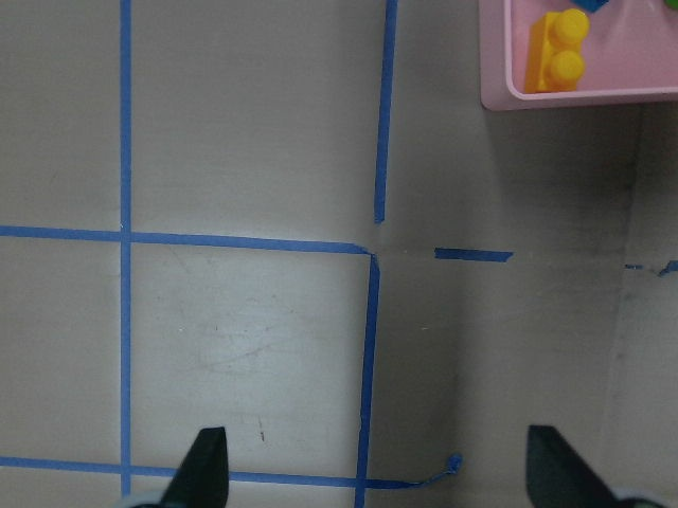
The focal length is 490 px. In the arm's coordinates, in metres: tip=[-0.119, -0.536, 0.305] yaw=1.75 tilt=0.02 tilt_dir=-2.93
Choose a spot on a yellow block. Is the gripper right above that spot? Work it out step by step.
Yellow block: pixel (556, 66)
Where the gripper would land: (357, 286)
Error right in the picture: about 0.160 m
Error up in the picture: about 0.184 m
Picture right, in the arm's axes = (cos(yaw), sin(yaw)) = (cos(1.75), sin(1.75)) = (-0.178, 0.984)
Picture up, in the arm's axes = (-sin(yaw), cos(yaw)) = (-0.984, -0.178)
Move = error right * picture right + error up * picture up = 0.160 * (-0.178, 0.984) + 0.184 * (-0.984, -0.178) = (-0.210, 0.125) m
Goal = tip + move = (-0.119, -0.536) + (-0.210, 0.125) = (-0.329, -0.411) m
Distance to move = sqrt((-0.210)^2 + 0.125^2) = 0.244 m
Lined up (within 0.02 m)? 0.244 >= 0.02, so no
